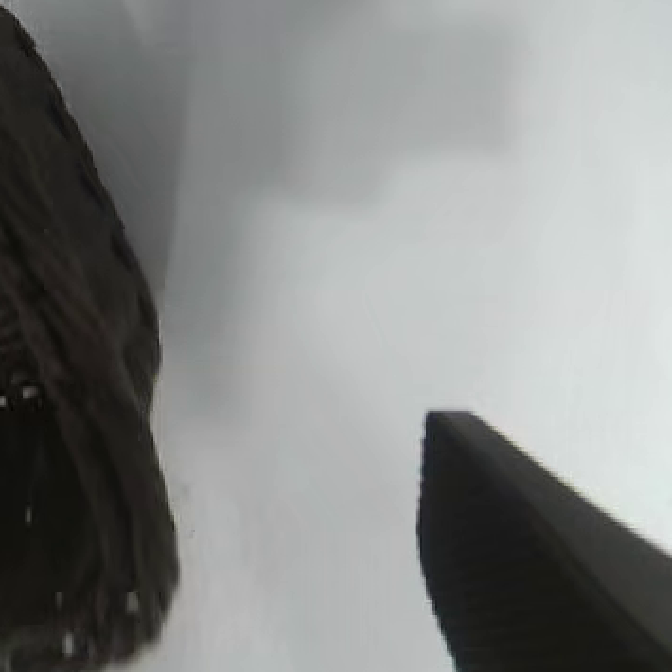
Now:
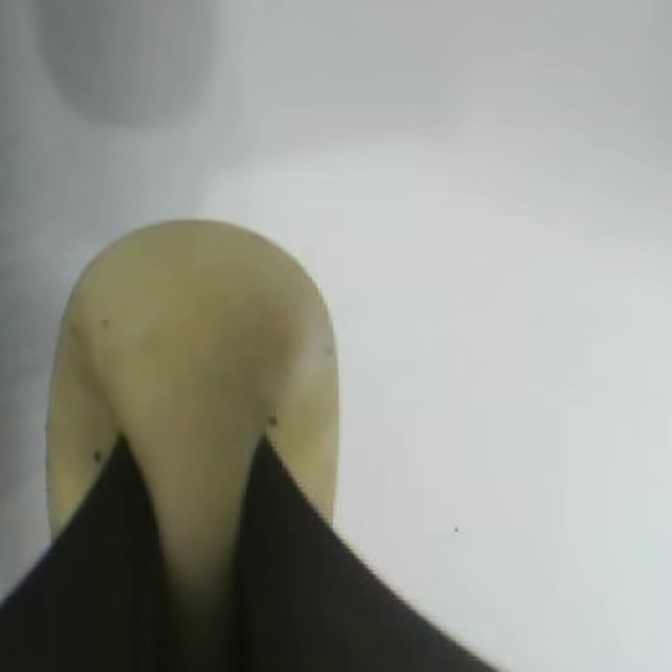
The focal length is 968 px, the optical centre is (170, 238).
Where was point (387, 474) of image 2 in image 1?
out of view
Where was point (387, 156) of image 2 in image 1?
out of view
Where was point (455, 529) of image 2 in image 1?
out of view
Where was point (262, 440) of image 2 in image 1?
on the gripper
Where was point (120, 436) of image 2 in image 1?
on the gripper
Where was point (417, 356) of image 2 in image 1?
out of view
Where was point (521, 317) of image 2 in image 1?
out of view
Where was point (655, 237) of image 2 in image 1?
out of view
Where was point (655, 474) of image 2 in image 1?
out of view
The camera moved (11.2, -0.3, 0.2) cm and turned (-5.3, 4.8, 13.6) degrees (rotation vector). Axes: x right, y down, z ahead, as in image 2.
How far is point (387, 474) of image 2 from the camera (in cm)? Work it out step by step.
Match in image 1: out of view, so can't triangulate
Depth by eye ≈ 25.4 cm
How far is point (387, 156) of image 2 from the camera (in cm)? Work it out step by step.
Match in image 1: out of view, so can't triangulate
Depth by eye ≈ 23.7 cm
